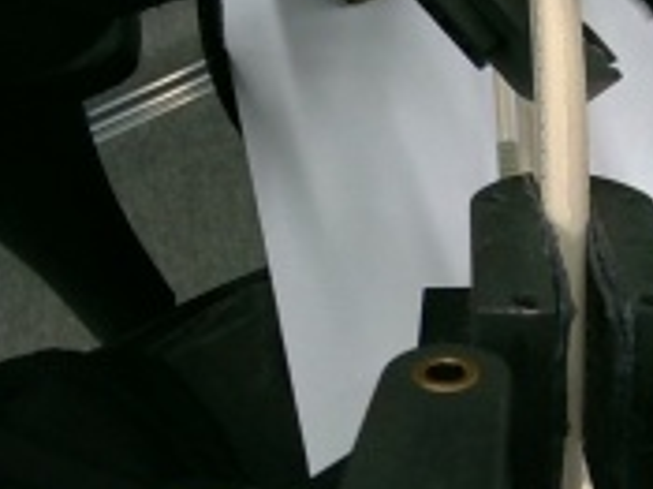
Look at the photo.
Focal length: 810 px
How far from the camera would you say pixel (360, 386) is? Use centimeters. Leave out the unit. 26.6
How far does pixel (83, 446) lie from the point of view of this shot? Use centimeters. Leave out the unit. 37.1
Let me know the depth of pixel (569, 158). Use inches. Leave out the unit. 3.8
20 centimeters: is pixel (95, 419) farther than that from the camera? yes
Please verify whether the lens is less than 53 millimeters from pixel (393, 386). no
